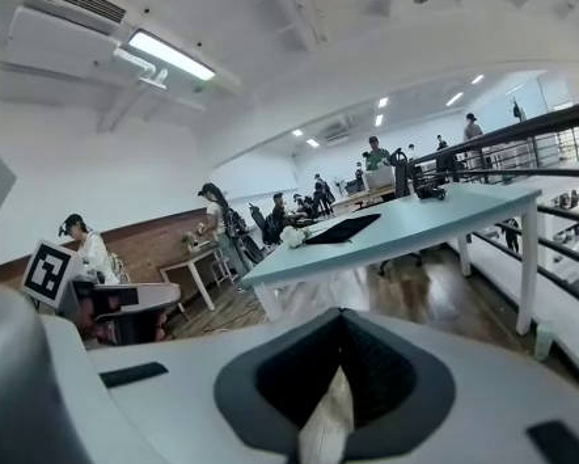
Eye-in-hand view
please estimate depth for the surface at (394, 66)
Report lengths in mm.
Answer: About 2153 mm.
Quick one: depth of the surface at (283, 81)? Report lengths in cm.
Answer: About 287.3 cm.
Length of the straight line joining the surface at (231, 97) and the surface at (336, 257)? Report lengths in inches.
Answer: About 154.2 in.
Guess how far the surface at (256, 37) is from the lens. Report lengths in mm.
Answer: About 2162 mm.
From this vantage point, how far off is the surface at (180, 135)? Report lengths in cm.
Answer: About 349.5 cm.
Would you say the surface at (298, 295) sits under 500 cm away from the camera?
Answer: Yep.
